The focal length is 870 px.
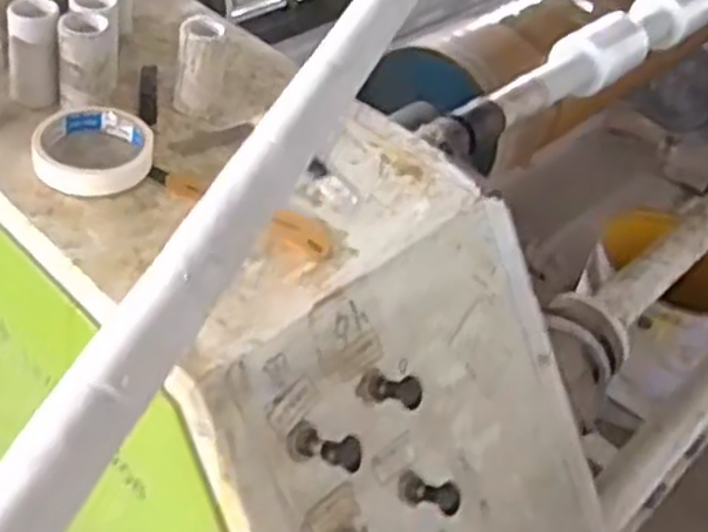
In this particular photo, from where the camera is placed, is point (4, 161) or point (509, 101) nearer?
point (4, 161)

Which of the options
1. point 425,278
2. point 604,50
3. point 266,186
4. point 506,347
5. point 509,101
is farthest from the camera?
point 604,50

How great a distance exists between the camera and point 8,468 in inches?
14.50

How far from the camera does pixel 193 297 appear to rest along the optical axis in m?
0.456

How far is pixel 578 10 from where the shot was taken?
46.89 inches

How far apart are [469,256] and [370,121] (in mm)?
153

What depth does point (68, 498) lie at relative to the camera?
37.7cm

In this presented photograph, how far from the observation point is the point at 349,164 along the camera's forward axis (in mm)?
715

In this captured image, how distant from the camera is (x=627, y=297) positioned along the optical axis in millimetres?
1032

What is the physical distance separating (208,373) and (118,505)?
61.0 cm

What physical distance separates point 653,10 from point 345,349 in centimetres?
78.1

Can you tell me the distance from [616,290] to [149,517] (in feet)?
1.971

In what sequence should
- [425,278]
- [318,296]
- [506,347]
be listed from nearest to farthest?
1. [318,296]
2. [425,278]
3. [506,347]

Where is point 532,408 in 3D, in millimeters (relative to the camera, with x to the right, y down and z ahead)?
(138, 112, 751)

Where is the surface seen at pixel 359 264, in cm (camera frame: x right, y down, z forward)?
(0.1, -0.2, 62.7)

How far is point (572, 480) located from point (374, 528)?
0.247 meters

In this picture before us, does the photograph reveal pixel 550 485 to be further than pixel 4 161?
Yes

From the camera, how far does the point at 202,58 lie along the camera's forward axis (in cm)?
68.7

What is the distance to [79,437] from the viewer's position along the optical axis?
0.385 meters

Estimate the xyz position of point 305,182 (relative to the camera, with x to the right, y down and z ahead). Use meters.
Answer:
(-0.039, -0.066, 0.681)

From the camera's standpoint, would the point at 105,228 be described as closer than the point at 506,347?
Yes

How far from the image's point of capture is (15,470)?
0.367 m

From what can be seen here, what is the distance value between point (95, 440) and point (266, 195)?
181mm
